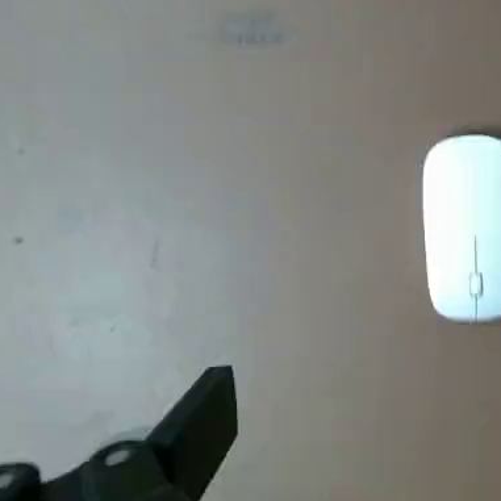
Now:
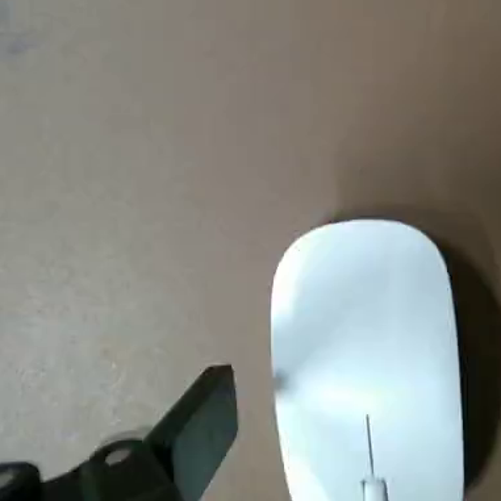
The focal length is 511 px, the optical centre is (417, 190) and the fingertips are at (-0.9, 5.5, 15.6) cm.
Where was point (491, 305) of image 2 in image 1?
out of view
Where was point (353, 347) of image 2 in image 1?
[465, 204]
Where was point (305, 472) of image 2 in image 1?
[437, 273]
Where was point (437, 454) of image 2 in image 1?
out of view
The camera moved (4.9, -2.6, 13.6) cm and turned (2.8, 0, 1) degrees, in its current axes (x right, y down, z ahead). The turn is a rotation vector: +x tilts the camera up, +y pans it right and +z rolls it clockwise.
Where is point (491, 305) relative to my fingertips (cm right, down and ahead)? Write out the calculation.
In image 1: out of view, so can't triangulate
Depth by eye: about 17.2 cm
Right of the camera = (x - centre x) * depth / focal length = (491 - 417) * 17.2 / 511 = 2.5 cm
Down from the camera = (y - centre y) * depth / focal length = (305 - 190) * 17.2 / 511 = 3.9 cm
From the fingertips = (right, down, depth) - fingertips = (2.5, 3.9, 17.2) - (-0.9, 5.5, 15.6) = (3.4, -1.6, 1.6) cm
Between the fingers? no
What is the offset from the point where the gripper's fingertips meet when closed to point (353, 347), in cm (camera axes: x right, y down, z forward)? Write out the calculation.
In image 1: (465, 204)
Lens distortion: small
With the camera's turn undone = (465, 204) rotated by (-2.8, 0, -1) degrees = (466, 228)
Parallax in y = 228 - 347 = -119 px
Pixels from centre = 228 - 190 = 38 px
Depth = (focal length * move down - pixels from centre * move ahead) / parallax = (511 * (-2.6) - 38 * 13.6) / (-119) = (-1328.6 - 516.8) / (-119) = -1845.4 / (-119) = 15.5 cm
Right of the camera = (x - centre x) * depth / focal length = (353 - 417) * 15.5 / 511 = -1.9 cm
Down from the camera = (y - centre y) * depth / focal length = (347 - 190) * 15.5 / 511 = 4.8 cm
From the fingertips = (right, down, depth) - fingertips = (-1.9, 4.8, 15.5) - (-0.9, 5.5, 15.6) = (-1.0, -0.7, -0.1) cm
Between the fingers? yes
